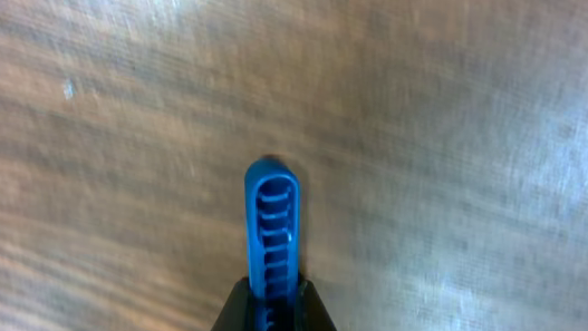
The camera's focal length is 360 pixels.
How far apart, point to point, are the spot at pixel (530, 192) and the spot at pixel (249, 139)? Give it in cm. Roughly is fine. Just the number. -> 7
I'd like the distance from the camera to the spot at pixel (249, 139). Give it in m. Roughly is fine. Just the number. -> 0.08
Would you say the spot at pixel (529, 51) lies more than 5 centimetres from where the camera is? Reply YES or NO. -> YES.
